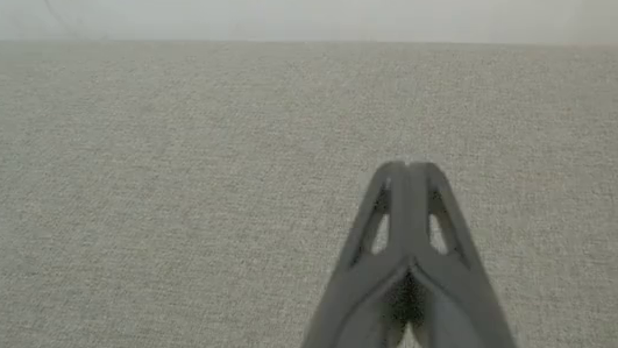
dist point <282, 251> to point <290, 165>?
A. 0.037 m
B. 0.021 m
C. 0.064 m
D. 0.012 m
C. 0.064 m
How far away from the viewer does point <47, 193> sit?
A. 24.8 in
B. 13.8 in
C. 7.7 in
B. 13.8 in
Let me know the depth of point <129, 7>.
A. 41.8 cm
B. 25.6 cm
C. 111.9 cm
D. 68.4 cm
D. 68.4 cm
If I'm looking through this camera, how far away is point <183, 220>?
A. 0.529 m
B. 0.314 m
B. 0.314 m
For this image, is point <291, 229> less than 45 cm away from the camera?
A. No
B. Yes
B. Yes
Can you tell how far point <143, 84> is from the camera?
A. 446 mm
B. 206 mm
A. 446 mm
